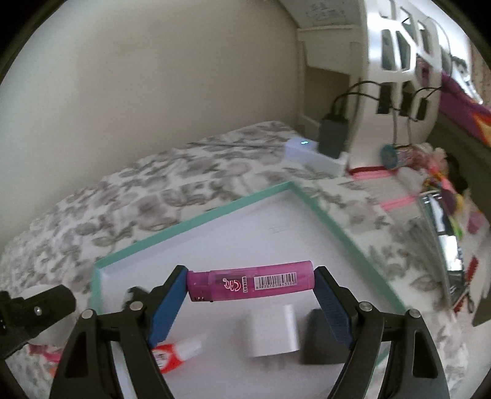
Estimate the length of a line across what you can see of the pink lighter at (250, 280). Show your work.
True span: about 1.9 cm
Opposite edges: (249, 267), (252, 298)
Span in the image = sqrt((252 - 249)^2 + (298 - 267)^2) = 31 px
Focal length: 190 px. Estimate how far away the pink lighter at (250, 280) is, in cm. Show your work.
Depth = focal length * true span / span in the image = 190 * 1.9 / 31 = 11.6 cm
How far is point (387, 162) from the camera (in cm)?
31.3
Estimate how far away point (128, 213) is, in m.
0.273
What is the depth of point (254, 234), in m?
0.229
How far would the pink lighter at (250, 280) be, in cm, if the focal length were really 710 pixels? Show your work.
Depth = focal length * true span / span in the image = 710 * 1.9 / 31 = 43.5 cm
